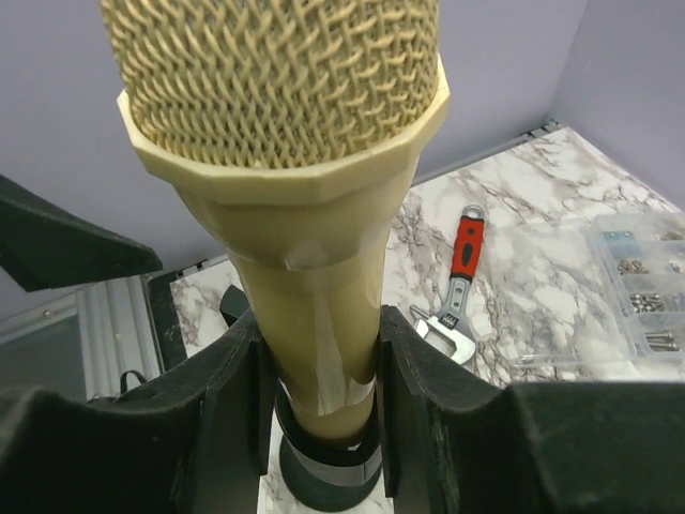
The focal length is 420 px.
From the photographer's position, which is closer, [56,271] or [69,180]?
[56,271]

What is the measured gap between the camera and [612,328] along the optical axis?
0.505 metres

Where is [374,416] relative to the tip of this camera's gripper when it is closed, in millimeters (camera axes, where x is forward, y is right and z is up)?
(11, 17, -40)

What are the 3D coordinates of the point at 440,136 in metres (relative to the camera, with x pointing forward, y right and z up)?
(0.683, 0.155, 0.200)

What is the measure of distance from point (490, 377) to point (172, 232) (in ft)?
1.510

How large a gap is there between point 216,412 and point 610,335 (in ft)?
1.808

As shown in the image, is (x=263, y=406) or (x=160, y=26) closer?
(x=160, y=26)

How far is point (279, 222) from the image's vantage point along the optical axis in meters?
0.072

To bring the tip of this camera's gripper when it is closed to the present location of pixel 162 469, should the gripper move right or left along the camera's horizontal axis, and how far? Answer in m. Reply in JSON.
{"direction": "left", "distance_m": 0.018}

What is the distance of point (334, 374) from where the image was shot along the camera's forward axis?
4.77 inches

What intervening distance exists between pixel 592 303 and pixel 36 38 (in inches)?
25.82

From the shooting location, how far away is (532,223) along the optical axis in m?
0.607

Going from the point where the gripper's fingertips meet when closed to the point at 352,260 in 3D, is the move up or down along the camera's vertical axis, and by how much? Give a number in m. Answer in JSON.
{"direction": "up", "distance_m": 0.019}

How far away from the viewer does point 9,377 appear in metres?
0.529

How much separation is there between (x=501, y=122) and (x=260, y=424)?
73.7 cm

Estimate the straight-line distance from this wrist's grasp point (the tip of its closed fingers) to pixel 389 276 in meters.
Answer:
0.429

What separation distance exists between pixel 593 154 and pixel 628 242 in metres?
0.188

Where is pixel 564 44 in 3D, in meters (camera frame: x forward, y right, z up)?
(0.656, 0.346, 0.339)

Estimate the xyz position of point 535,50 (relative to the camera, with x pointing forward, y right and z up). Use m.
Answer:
(0.640, 0.293, 0.321)

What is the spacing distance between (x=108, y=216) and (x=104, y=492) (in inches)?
22.15

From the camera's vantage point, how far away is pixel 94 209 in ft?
1.687

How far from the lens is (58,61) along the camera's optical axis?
0.387 m

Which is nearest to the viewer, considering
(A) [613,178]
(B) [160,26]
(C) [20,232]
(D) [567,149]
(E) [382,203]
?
(B) [160,26]

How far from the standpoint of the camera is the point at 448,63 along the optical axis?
1.917ft

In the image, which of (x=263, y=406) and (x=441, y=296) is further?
(x=441, y=296)

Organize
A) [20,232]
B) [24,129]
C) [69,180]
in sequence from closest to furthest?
[20,232], [24,129], [69,180]

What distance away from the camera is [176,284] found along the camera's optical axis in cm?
59.6
